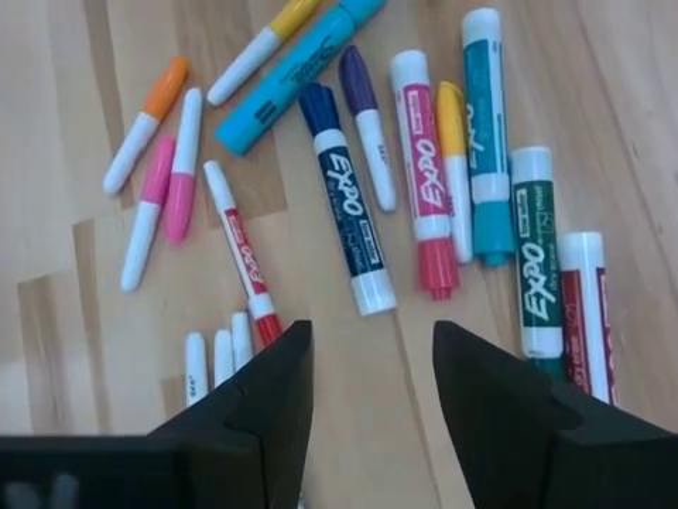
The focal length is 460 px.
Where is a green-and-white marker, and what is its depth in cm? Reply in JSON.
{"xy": [530, 160], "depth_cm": 20.4}
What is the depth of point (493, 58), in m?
0.212
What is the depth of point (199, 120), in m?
0.257
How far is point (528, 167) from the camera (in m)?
0.203
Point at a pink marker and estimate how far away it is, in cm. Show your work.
Pixel: (153, 195)
Opposite edges: (126, 290), (170, 137)
Span in the image = sqrt((170 - 126)**2 + (290 - 137)**2) = 159 px
Actual span ~ 8.9 cm
Distance from the camera = focal length * actual span / span in the image = 460 * 8.9 / 159 = 25.7 cm
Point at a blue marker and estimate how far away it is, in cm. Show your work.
Pixel: (269, 99)
Opposite edges: (286, 55), (312, 79)
Span in the image = sqrt((312 - 286)**2 + (79 - 55)**2) = 35 px
Actual span ~ 1.8 cm
Distance from the camera = focal length * actual span / span in the image = 460 * 1.8 / 35 = 23.7 cm
